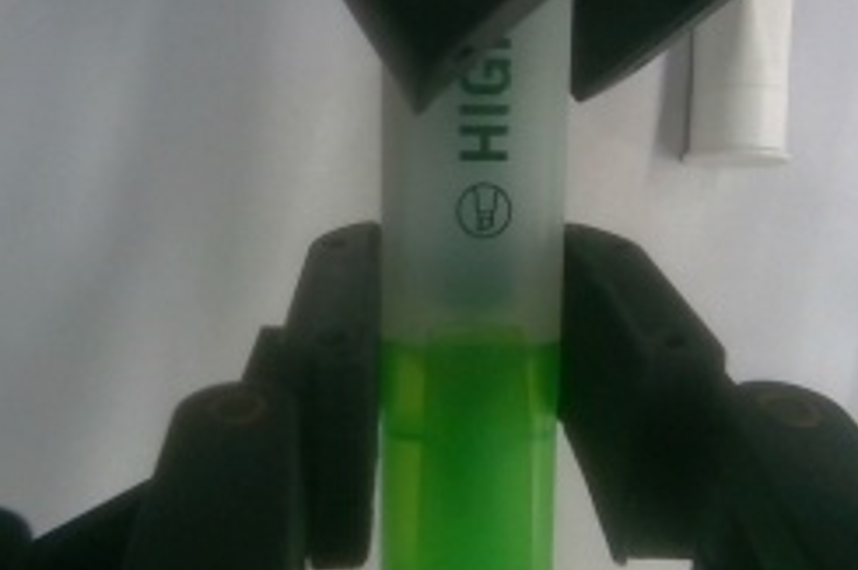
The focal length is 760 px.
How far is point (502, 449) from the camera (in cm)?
7.9
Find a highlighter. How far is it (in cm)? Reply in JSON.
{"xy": [474, 166], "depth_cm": 7.7}
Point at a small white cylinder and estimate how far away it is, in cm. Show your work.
Location: (737, 78)
Edges: (692, 56), (790, 61)
Apparent span = sqrt((790 - 692)^2 + (61 - 56)^2) = 98 px
Actual span ≈ 2.5 cm
Distance from the camera = focal length * actual span / apparent span = 760 * 2.5 / 98 = 19.4 cm
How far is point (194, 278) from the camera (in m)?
0.155
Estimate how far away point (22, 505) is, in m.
0.142
